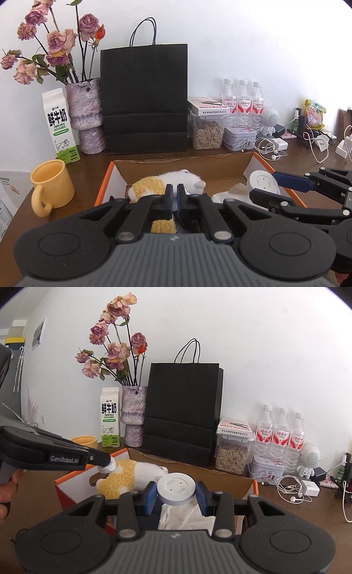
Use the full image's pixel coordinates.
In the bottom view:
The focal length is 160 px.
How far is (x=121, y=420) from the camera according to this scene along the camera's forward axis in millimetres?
611

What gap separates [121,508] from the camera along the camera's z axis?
0.074 metres

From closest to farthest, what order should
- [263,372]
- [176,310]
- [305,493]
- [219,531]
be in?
[219,531], [305,493], [263,372], [176,310]

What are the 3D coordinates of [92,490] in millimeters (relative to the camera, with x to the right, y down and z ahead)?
(-177, 94, 308)

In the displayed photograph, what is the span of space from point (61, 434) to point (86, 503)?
133.6 centimetres

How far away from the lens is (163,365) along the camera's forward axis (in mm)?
512

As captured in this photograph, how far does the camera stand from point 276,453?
476 mm

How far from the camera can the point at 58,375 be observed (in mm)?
951

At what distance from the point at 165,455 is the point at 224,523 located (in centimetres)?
51.7

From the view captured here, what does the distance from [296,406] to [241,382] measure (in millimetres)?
220

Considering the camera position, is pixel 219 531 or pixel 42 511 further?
pixel 42 511

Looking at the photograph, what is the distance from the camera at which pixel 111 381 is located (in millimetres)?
742

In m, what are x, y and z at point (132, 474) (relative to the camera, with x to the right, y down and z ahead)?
(-0.077, 0.049, 0.282)

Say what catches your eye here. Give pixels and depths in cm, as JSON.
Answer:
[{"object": "soft plush toy", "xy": [129, 479], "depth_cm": 27.6}]

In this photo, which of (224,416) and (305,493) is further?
(224,416)

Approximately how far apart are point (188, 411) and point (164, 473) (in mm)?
279

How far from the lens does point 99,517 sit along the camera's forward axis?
0.070 metres

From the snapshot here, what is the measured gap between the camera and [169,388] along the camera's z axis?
0.518 m
